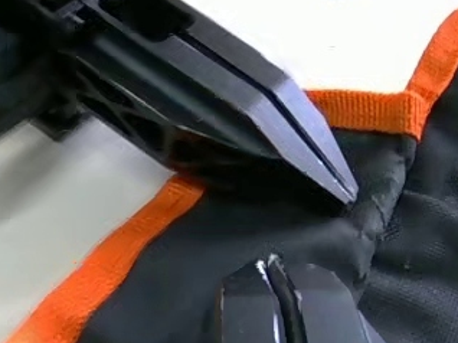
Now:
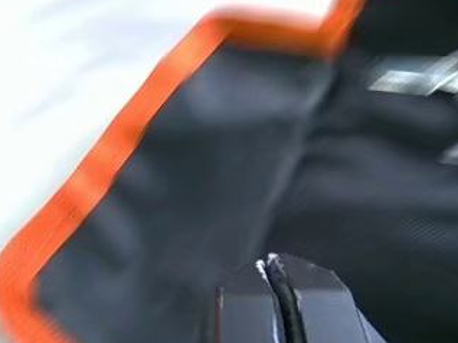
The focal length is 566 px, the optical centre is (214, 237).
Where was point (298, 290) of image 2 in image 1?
on the gripper
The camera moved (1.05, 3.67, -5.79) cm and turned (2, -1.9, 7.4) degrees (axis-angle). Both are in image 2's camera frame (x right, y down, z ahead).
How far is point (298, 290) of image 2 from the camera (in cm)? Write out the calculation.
Match in image 1: it moves with the camera, so can't triangulate
Depth ~ 7.5 cm
